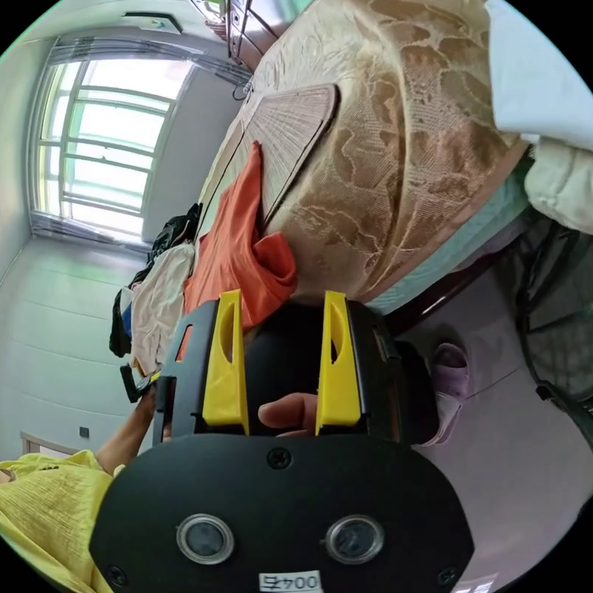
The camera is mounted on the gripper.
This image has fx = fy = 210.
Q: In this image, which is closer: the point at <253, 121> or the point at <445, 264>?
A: point at <445, 264>
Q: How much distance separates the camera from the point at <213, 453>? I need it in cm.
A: 4.3
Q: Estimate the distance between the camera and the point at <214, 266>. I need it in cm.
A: 42.8
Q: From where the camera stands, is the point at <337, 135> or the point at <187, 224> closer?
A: point at <337, 135>
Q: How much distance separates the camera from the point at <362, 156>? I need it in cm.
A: 15.0
